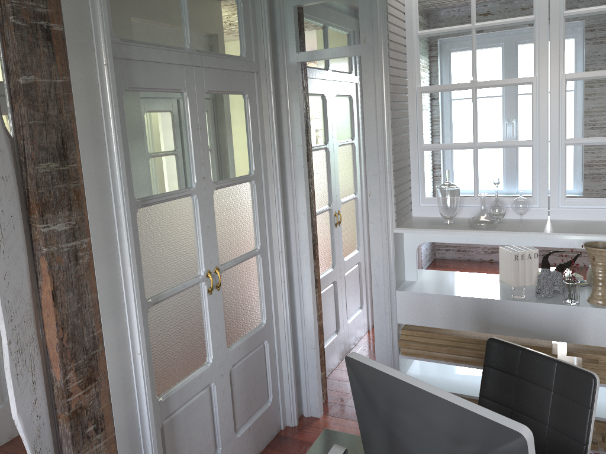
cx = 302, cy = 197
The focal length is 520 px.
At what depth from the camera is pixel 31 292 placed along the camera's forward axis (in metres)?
1.65

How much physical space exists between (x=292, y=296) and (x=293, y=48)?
144 centimetres

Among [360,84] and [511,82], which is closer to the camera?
[511,82]

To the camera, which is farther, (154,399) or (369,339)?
(369,339)

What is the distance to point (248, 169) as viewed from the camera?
2813 millimetres

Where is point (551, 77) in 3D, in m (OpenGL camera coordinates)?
(1.27, 0.61, -2.66)

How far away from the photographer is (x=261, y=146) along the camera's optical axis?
2.88 m

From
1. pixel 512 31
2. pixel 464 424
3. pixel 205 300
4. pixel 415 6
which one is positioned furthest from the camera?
pixel 415 6

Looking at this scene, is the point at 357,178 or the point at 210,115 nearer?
the point at 210,115

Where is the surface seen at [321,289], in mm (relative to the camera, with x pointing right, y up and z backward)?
(124, -636, -3612)

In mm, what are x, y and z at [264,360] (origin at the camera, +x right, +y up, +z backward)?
(-219, -923, -2961)

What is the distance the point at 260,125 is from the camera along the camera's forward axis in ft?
9.41

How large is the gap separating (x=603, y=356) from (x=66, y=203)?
7.94 feet

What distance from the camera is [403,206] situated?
2.93 meters

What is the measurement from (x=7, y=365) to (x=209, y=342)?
3.37 ft

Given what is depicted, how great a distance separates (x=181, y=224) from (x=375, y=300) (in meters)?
1.21

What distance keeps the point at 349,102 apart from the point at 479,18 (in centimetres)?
145

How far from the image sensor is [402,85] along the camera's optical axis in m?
2.93

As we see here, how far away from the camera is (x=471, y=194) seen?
2.96 meters

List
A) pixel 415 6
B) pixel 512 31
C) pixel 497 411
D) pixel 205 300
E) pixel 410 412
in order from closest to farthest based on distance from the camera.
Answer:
pixel 410 412, pixel 497 411, pixel 205 300, pixel 512 31, pixel 415 6

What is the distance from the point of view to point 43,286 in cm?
168

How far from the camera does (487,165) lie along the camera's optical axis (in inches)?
114

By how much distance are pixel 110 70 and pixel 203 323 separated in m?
1.23
